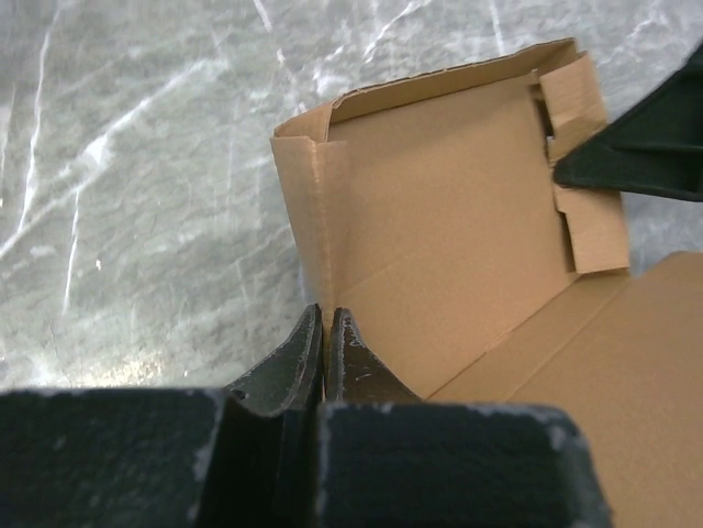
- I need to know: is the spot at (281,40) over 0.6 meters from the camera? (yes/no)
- no
